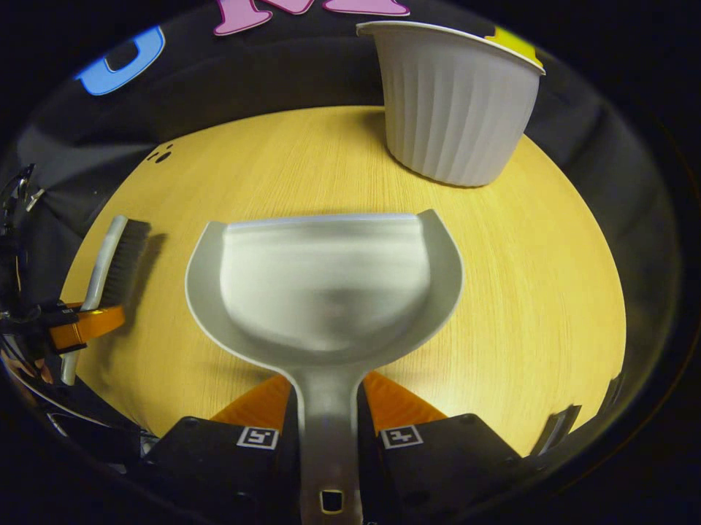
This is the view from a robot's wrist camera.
Distance to the desktop located at <515, 292> exceeds distance to the garbage bin located at <453, 109> by how much (millimetres)?

25 millimeters

The dustpan located at <325, 292> and the spot at pixel <400, 403>: which one is nearer to the camera?
a) the spot at pixel <400, 403> b) the dustpan located at <325, 292>

a)

Could you estimate how far the spot at pixel <300, 273> is from the camera?
a) 101 millimeters b) 279 millimeters c) 168 millimeters d) 463 millimeters

c)

Which has the larger depth value, the spot at pixel <249, 193> or the spot at pixel <280, 309>?
a) the spot at pixel <280, 309> b) the spot at pixel <249, 193>

b)

How far is the dustpan located at <325, 292> located from the garbage bin located at <453, 109>?
a) 287 millimeters b) 200 millimeters

b)

In this photo, does the spot at pixel <446, 192> lie less than 400 millimeters from the point the shot was taken from?
a) Yes b) No

a)

